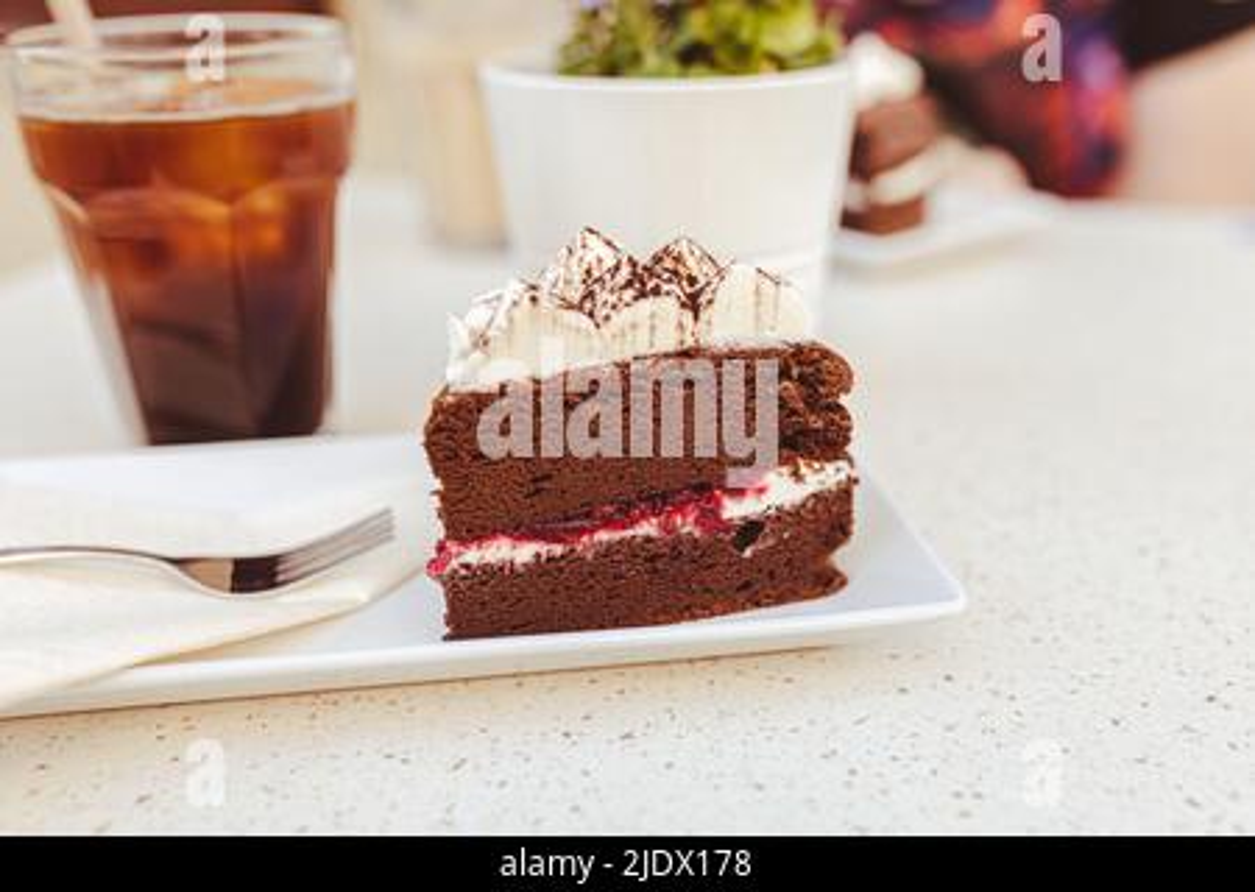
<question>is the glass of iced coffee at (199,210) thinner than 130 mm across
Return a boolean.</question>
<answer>true</answer>
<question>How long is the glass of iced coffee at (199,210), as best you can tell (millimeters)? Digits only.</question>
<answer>123</answer>
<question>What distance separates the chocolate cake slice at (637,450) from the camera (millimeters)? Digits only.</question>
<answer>513</answer>
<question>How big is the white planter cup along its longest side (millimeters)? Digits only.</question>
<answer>105</answer>
